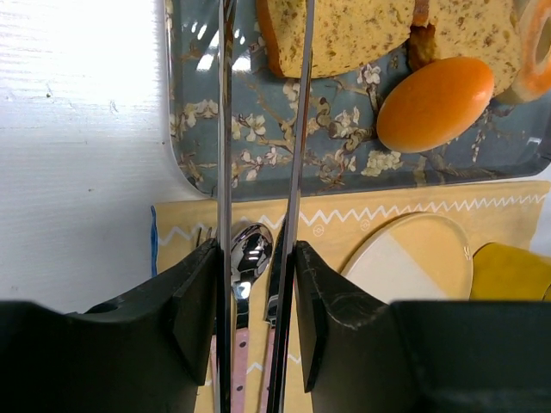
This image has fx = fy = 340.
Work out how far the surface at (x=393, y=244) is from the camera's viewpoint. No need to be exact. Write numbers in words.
Thirty-three centimetres
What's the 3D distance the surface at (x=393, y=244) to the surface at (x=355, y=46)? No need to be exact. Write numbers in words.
Nineteen centimetres
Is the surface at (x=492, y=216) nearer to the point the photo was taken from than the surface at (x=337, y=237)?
No
